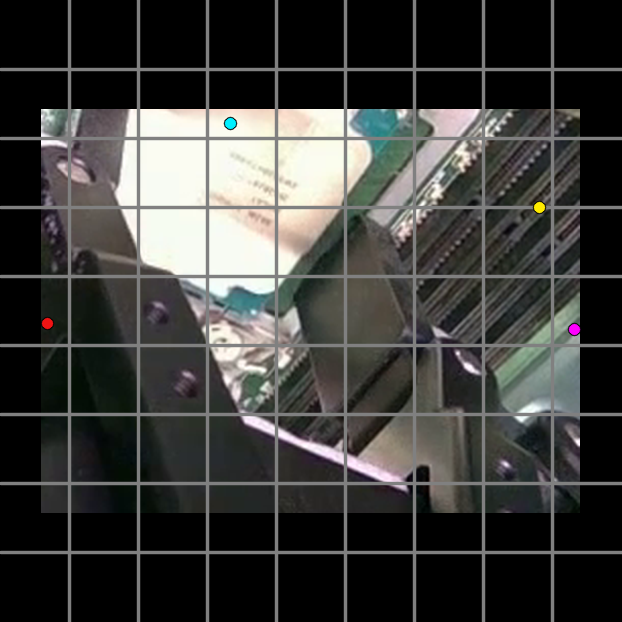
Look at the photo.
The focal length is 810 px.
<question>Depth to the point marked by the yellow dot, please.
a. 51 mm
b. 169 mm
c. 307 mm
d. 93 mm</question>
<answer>b</answer>
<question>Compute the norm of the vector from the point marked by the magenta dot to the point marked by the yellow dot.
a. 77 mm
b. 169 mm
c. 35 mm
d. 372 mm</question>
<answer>c</answer>
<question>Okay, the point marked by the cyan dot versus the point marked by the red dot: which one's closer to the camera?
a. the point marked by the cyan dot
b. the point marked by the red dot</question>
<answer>b</answer>
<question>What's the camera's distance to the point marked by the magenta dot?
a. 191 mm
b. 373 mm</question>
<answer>a</answer>
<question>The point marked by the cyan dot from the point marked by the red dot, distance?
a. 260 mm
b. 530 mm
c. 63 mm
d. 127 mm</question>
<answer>c</answer>
